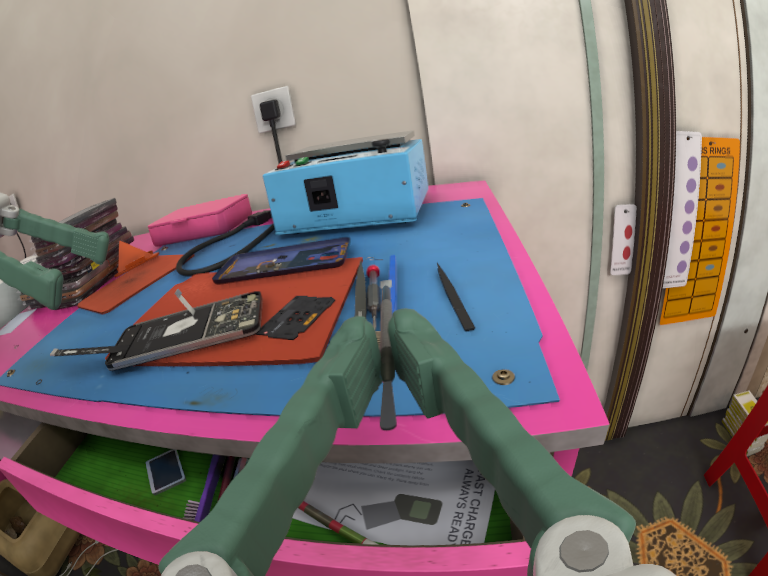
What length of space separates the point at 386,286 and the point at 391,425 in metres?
0.153

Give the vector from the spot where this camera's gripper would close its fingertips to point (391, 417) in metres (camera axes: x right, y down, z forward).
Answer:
(0.002, 0.017, -0.049)

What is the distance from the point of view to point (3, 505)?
81.7 centimetres

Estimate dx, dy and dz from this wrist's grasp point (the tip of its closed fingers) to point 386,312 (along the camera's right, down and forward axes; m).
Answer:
(0.001, -0.012, 0.042)

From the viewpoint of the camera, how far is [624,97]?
24.40 inches

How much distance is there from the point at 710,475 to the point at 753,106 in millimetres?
926

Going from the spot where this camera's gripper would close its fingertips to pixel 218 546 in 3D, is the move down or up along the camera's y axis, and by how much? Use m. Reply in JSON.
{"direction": "down", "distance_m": 0.033}

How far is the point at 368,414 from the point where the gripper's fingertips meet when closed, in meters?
0.076

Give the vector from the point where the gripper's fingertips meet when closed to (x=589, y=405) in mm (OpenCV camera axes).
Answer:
(119, 43, 29)

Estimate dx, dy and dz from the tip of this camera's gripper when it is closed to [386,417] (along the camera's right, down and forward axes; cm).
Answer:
(0.0, 1.7, -4.9)

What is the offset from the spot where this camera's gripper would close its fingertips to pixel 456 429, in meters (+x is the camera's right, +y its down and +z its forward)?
(0.022, 0.020, -0.054)

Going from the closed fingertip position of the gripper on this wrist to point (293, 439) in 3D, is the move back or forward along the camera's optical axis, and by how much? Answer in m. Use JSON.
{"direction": "back", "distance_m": 0.067}

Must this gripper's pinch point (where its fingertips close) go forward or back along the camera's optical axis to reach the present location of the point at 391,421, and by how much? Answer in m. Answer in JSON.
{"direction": "back", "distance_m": 0.051}

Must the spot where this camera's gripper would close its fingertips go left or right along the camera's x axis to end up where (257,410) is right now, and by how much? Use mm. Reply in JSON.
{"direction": "left", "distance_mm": 84}

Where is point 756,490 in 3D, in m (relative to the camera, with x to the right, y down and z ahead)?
(0.848, 0.461, 0.537)

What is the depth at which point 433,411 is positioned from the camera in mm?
140

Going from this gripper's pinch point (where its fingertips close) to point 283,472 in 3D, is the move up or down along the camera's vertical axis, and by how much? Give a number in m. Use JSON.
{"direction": "down", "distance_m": 0.026}

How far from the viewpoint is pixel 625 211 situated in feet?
2.379

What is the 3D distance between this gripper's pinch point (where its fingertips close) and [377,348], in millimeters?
10
